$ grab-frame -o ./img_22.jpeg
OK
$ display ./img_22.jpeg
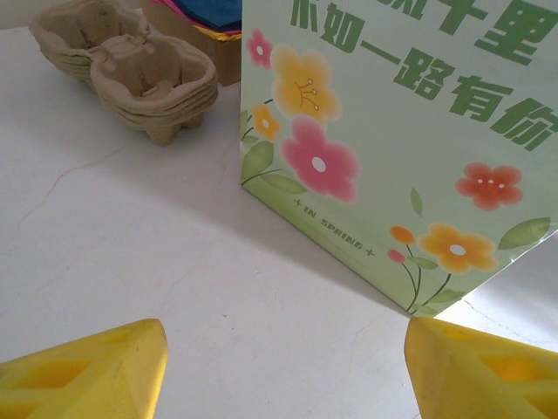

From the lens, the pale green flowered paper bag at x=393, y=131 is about 0.183 m away.
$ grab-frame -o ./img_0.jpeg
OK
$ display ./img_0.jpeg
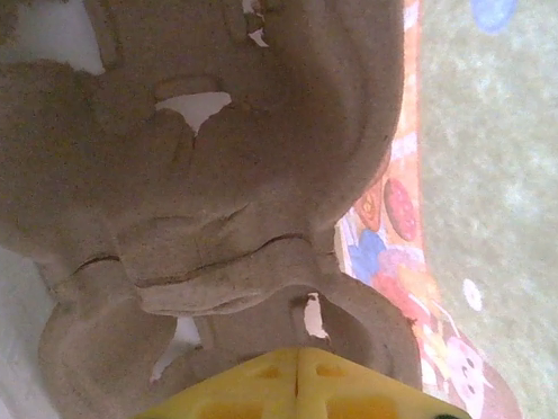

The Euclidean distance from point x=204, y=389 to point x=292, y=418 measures 0.017 m.
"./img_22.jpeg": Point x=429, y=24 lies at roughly 0.139 m from the camera.
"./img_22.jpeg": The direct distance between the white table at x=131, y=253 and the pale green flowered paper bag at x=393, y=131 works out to 0.231 m.
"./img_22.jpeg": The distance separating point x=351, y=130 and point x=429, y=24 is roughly 0.072 m.
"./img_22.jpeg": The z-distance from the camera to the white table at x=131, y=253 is 0.292 m.
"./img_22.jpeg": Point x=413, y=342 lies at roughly 0.089 m from the camera.
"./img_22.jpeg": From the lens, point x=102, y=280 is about 0.277 m away.
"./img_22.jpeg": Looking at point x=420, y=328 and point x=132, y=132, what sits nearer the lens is point x=420, y=328.
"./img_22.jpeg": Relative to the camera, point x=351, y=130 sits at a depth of 0.202 m.
